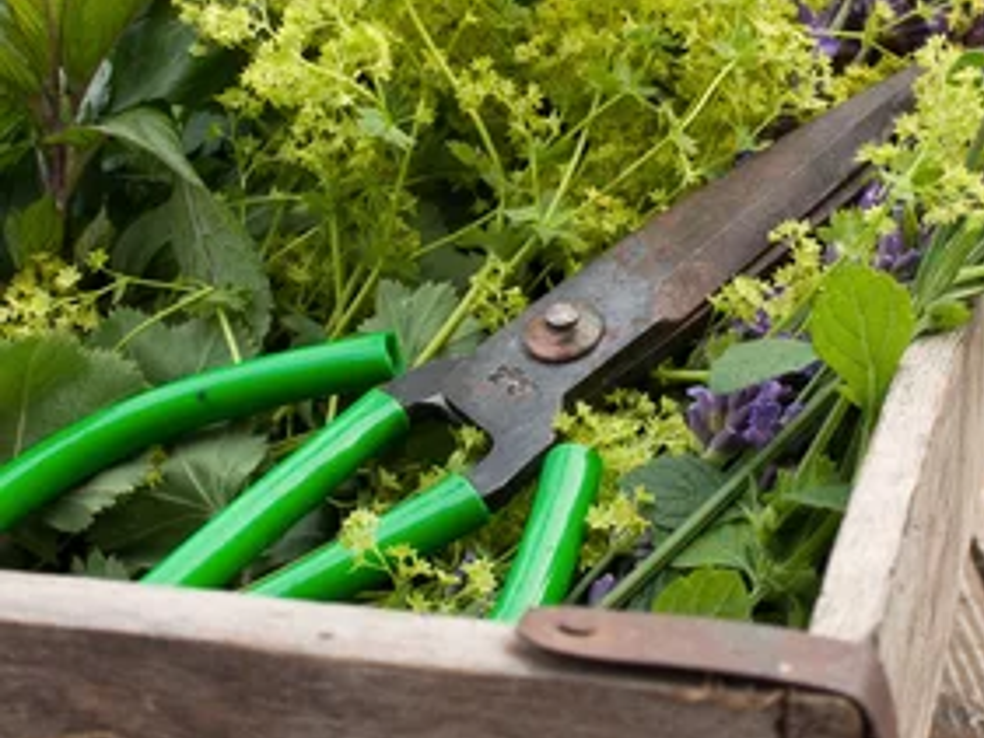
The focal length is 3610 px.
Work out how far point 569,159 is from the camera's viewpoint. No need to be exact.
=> approximately 0.94 meters
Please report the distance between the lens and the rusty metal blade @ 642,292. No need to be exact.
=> approximately 0.88 meters
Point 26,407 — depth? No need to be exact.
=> approximately 0.86 meters
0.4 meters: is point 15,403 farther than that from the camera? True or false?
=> true
